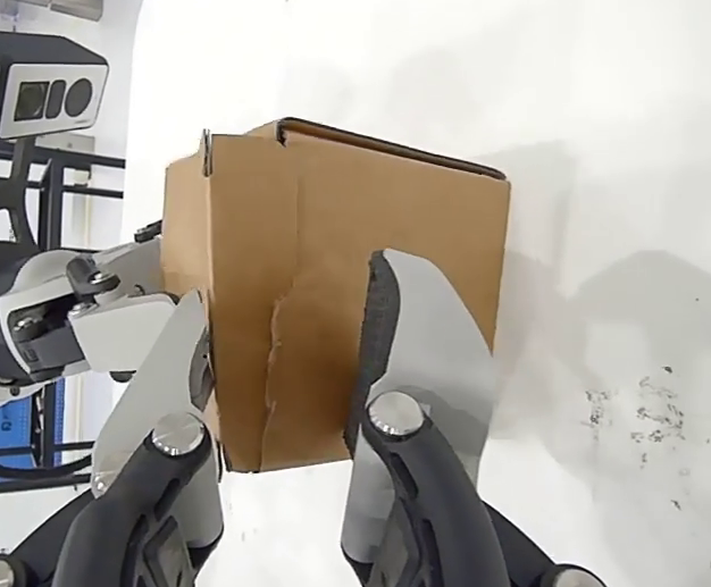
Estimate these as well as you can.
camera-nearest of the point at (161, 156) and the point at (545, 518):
The point at (545, 518).
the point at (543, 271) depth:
15.9 cm.
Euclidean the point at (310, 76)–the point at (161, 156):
26.8 cm.
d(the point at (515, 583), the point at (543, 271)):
10.1 cm.
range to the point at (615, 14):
14.2 cm.
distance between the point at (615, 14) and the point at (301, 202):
9.7 cm.
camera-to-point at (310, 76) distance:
27.2 cm.
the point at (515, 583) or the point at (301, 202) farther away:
The point at (301, 202).
